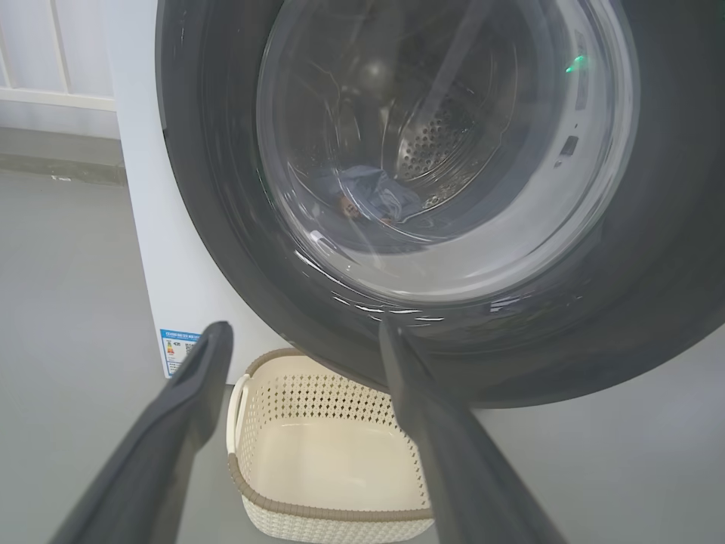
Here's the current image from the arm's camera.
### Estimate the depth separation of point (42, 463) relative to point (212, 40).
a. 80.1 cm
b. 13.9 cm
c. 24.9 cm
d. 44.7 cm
b

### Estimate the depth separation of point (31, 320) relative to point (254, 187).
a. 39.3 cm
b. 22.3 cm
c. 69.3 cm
b

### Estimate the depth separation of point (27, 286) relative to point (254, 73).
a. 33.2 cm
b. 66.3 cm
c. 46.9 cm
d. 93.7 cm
a

